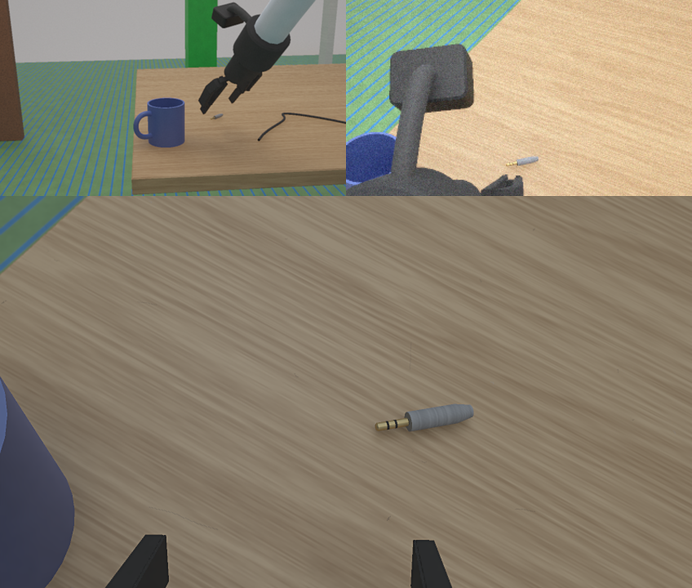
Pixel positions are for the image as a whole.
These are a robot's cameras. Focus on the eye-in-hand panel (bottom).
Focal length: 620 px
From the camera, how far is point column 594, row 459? I'd say 26.6 cm.
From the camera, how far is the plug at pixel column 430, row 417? I'd say 25.4 cm.
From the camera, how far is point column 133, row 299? I'd say 26.7 cm.
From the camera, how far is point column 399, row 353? I'd say 27.6 cm.
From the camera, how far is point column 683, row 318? I'd say 31.4 cm.
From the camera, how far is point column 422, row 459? I'd say 25.3 cm.
